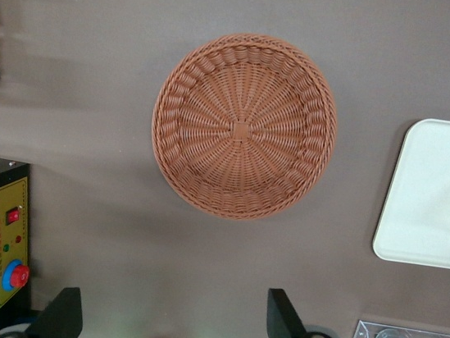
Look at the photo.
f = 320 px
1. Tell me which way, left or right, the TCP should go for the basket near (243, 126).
right
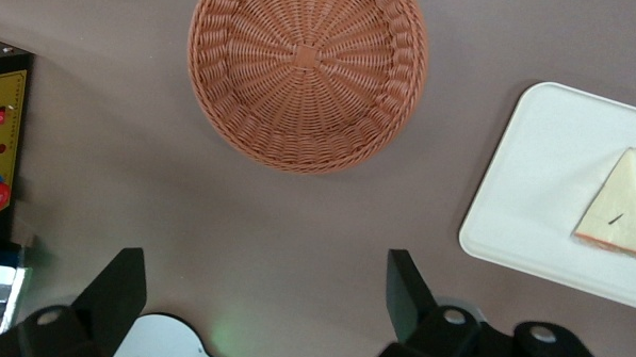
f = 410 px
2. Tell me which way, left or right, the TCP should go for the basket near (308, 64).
right
